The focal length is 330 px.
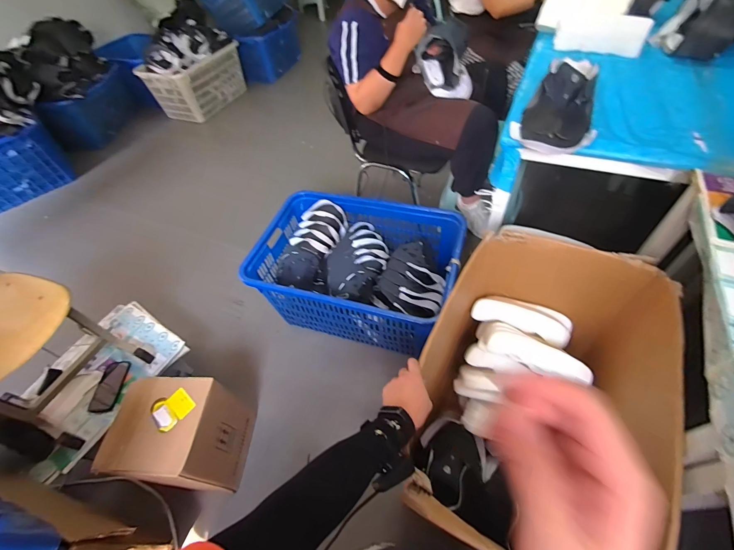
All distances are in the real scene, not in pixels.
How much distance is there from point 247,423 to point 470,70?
5.020ft

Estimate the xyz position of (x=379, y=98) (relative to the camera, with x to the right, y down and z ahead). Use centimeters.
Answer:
(4.7, -65.5, 123.0)

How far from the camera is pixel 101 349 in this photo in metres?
1.179

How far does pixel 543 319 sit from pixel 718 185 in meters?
0.489

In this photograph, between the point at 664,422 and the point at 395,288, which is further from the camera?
the point at 395,288

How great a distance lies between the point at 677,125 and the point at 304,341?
145.9 cm

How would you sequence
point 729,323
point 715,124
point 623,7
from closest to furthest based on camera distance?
point 729,323 → point 715,124 → point 623,7

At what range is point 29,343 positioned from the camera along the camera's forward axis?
82.7 centimetres

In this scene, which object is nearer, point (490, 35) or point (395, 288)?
point (395, 288)

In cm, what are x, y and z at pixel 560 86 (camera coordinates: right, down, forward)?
(47.9, -46.7, 82.4)

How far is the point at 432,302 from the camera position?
1.157 m

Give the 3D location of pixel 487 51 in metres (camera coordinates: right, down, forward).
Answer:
(0.662, -1.233, 1.829)

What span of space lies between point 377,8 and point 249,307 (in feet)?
4.291

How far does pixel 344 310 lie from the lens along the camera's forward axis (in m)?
1.160

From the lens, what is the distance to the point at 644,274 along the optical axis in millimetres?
783

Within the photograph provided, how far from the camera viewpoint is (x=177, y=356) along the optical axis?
118.9 centimetres

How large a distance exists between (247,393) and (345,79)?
132.4 cm

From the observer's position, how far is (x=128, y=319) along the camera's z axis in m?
1.288

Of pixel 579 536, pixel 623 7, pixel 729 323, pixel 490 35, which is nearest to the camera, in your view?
pixel 579 536

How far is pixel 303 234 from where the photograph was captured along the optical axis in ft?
4.356

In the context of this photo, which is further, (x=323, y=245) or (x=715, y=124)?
(x=323, y=245)

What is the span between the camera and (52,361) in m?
1.191

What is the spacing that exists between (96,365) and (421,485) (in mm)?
1205
